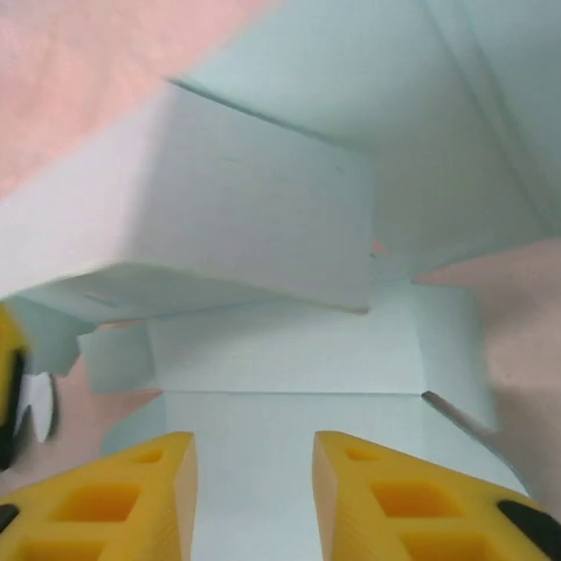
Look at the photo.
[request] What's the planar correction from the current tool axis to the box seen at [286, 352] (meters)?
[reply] 0.016m right, 0.041m down
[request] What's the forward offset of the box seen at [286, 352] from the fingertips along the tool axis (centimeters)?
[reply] 9.6cm
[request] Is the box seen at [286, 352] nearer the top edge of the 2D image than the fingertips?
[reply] yes
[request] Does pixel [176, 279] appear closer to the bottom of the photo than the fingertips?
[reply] no
